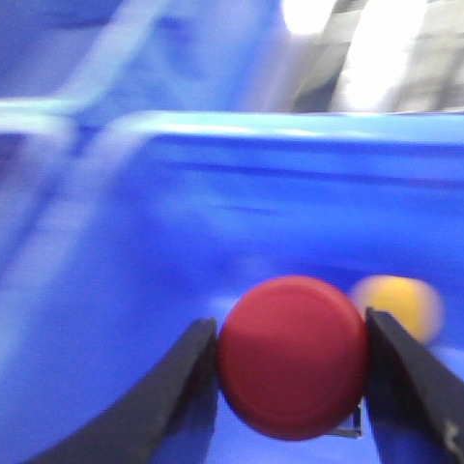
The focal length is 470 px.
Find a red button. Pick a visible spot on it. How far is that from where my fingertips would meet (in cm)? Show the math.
Where the fingertips would meet: at (291, 350), depth ≈ 11.7 cm
Red button: at (292, 342), depth ≈ 10.0 cm
Ahead = object depth - fingertip depth = 10.0 - 11.7 = -1.7 cm
Right of the fingertips ≈ 0.0 cm
Down from the fingertips ≈ -0.6 cm
Distance = sqrt(ahead^2 + right^2 + down^2) = sqrt((-1.7)^2 + 0.0^2 + (-0.6)^2) = 1.8 cm
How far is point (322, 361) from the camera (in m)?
0.098
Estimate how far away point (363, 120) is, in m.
0.191
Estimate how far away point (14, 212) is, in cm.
26.4
